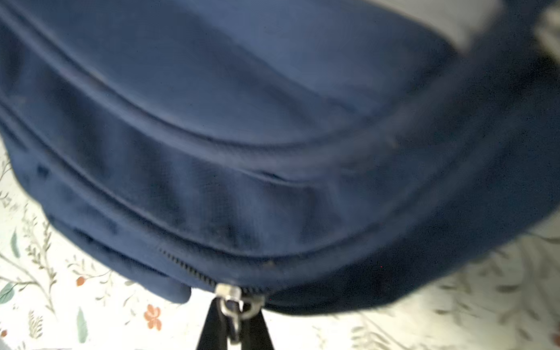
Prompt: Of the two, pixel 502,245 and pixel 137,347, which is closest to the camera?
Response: Pixel 502,245.

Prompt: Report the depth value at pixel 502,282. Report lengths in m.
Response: 0.175 metres.

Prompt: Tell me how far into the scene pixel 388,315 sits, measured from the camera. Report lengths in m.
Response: 0.182 metres.

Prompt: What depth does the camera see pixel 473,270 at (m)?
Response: 0.178 metres.

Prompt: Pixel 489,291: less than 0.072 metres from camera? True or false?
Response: False.

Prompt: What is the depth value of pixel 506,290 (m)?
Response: 0.175 metres.

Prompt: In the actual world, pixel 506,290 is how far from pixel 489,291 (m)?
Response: 0.008 metres.

